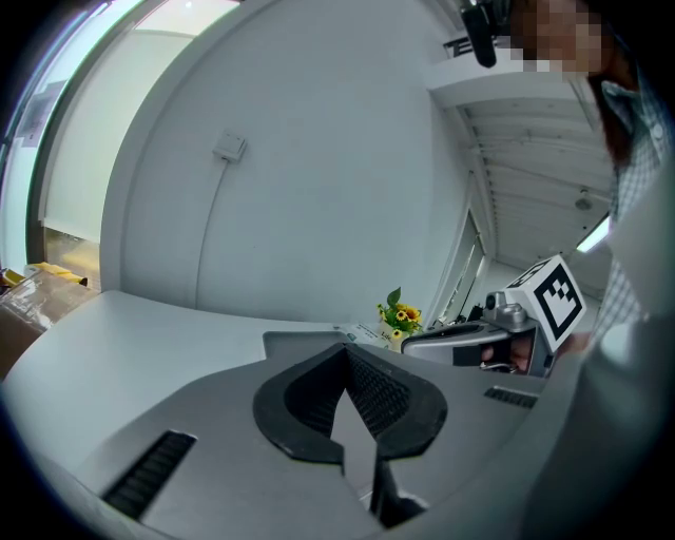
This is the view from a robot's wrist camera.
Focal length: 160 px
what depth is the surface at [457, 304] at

I'd say 3.200m.

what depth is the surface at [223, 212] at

I'd say 0.422m.

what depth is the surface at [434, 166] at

I'd say 0.938m.

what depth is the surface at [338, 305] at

I'd say 0.789m.

